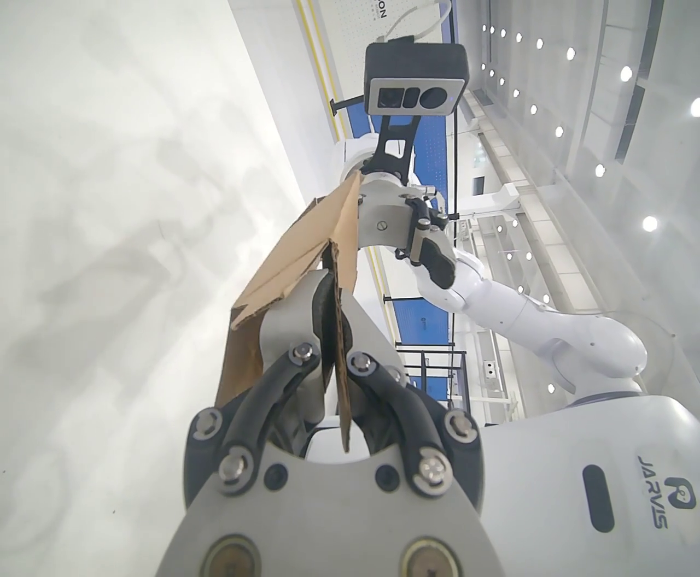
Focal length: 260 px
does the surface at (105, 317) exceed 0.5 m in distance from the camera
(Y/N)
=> N.
